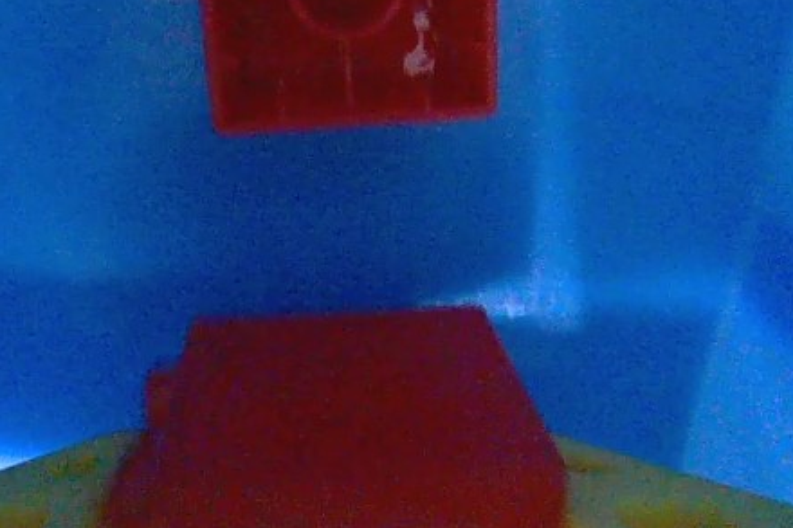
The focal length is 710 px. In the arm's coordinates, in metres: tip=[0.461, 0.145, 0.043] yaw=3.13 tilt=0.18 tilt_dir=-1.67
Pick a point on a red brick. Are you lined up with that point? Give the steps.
Red brick: at (341, 485)
Where the gripper would land: (323, 375)
Error right in the picture ≈ 0.001 m
Error up in the picture ≈ 0.016 m, ignoring height (the point only appears below the landing spot because of the viewpoint)
Picture right, in the arm's axes = (cos(yaw), sin(yaw)) = (cos(3.13), sin(3.13)) = (-1.000, 0.012)
Picture up, in the arm's axes = (-sin(yaw), cos(yaw)) = (-0.012, -1.000)
Move = error right × picture right + error up × picture up = 0.001 × (-1.000, 0.012) + 0.016 × (-0.012, -1.000) = (-0.001, -0.016) m
Target = tip + move = (0.461, 0.145) + (-0.001, -0.016) = (0.460, 0.129) m
Length of the move = √((-0.001)² + (-0.016)²) = 0.016 m
Lined up (within 0.02 m)? 0.016 < 0.02, so yes
